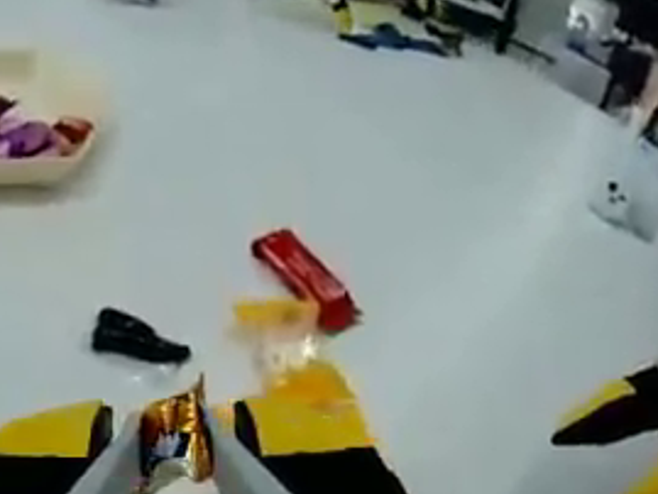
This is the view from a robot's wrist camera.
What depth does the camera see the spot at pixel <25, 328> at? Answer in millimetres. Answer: 225
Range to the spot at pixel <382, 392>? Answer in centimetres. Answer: 28.9
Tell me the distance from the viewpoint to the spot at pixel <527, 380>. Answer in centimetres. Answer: 34.1
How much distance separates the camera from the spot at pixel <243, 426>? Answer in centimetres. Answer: 9.6
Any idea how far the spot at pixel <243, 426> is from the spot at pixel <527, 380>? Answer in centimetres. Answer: 29.8
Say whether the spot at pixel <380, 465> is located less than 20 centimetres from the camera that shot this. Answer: yes
